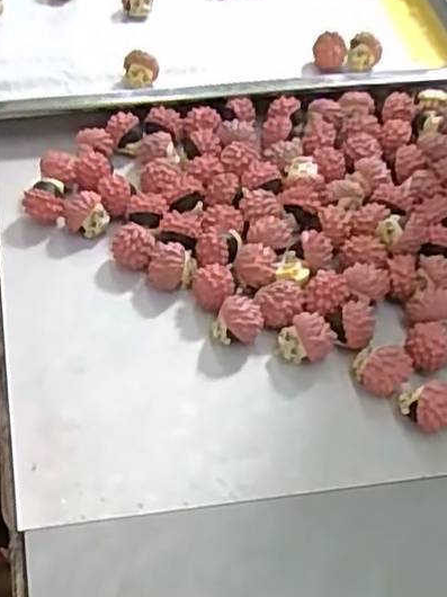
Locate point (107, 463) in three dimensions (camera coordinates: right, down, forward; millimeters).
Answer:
(-45, 64, 273)

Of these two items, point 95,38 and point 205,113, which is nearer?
point 205,113

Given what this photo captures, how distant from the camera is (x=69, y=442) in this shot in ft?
0.915

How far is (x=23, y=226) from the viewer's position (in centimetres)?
35.9

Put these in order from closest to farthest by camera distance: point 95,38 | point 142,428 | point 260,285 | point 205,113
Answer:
point 142,428, point 260,285, point 205,113, point 95,38

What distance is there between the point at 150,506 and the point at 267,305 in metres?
0.103

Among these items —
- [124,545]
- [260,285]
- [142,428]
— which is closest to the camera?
[124,545]

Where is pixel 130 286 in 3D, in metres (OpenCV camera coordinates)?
(-0.044, -0.005, 0.340)

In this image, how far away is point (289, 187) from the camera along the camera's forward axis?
1.213 ft

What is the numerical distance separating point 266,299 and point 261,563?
0.115 meters

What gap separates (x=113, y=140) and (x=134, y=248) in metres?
0.081

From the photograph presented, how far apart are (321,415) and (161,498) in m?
0.076

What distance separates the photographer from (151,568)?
24.7 centimetres

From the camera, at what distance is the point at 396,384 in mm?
302

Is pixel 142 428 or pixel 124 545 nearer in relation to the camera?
pixel 124 545

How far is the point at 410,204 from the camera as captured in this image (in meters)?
0.368

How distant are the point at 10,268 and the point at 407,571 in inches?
8.56

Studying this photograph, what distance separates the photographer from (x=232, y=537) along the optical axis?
0.259 m

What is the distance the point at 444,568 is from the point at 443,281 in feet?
0.422

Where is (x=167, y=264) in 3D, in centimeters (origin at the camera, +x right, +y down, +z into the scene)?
(-2.6, -1.4, 33.0)

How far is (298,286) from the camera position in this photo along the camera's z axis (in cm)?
32.5

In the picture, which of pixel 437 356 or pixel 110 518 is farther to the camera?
pixel 437 356

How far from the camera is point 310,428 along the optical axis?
0.294 m
